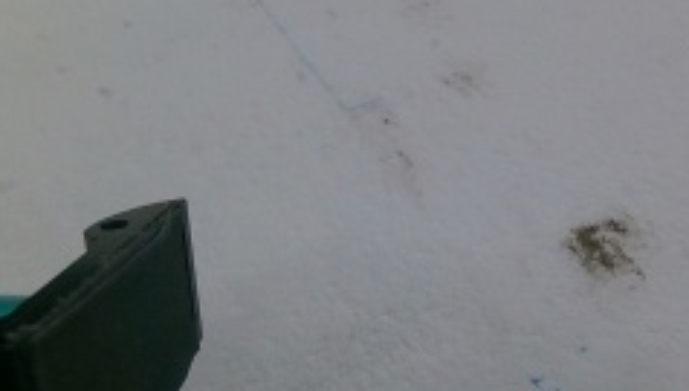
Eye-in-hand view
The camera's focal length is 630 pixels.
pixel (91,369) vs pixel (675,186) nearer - Pixel (91,369).
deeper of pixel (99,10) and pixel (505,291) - Pixel (99,10).
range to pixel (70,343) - 0.067 m.
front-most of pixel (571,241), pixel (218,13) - Pixel (571,241).
